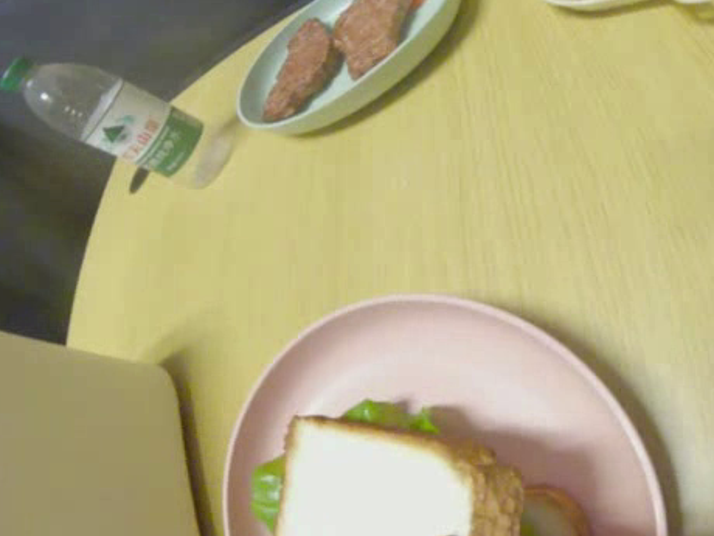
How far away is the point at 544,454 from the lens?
0.545ft

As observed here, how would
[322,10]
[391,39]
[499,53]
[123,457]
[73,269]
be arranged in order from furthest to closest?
[73,269] > [322,10] > [391,39] > [499,53] > [123,457]

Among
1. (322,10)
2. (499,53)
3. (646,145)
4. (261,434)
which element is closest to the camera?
(646,145)

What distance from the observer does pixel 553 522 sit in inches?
5.39

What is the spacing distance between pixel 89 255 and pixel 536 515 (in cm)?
71.6

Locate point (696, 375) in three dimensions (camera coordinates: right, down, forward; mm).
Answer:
(121, 42, 150)

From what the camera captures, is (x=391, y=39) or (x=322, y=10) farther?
(x=322, y=10)

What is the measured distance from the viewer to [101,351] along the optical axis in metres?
0.51

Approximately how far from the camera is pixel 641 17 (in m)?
0.24

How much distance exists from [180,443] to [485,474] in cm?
24.5

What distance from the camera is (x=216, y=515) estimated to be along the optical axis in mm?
287

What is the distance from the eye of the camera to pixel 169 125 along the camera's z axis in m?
0.40

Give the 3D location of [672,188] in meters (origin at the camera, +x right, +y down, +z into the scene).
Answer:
(0.132, -0.045, 0.187)

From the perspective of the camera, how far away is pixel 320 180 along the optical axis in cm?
34.2

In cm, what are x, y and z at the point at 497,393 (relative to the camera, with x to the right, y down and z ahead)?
(5.4, 5.6, 18.8)

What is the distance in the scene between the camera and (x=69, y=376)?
26.9 cm

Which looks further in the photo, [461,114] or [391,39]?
[391,39]

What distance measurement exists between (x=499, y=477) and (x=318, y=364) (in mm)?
125

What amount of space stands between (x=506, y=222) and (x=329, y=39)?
0.899 feet

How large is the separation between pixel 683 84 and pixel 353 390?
9.43 inches

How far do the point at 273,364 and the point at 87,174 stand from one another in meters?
0.82

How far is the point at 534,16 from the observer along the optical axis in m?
0.29

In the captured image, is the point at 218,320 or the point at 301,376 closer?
the point at 301,376
